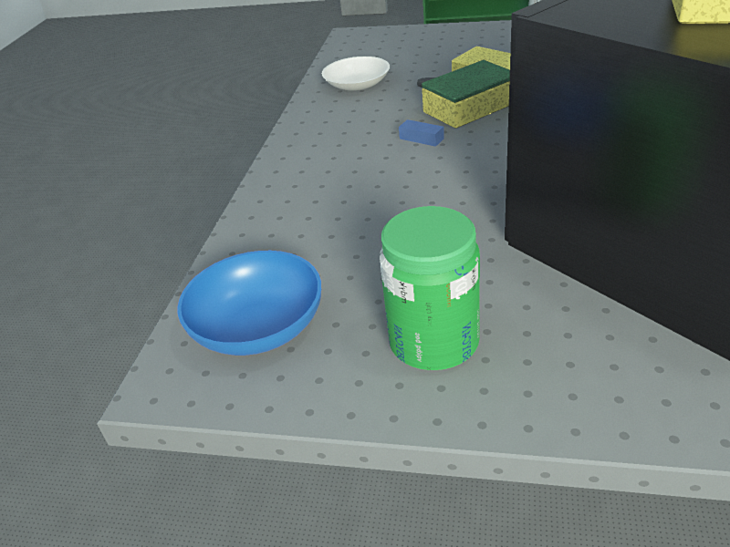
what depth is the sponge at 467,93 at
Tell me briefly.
78.6 centimetres.
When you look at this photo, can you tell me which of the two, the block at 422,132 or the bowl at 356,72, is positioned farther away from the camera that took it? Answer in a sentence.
It's the bowl.
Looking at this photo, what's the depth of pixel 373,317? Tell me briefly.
Somewhere near 55.8 centimetres.
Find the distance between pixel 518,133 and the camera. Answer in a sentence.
I'd say 54.0 centimetres.
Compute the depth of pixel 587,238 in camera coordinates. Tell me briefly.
53.5 centimetres from the camera.
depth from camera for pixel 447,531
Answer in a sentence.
It's roughly 121.2 centimetres from the lens.
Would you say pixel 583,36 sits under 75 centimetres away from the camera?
yes
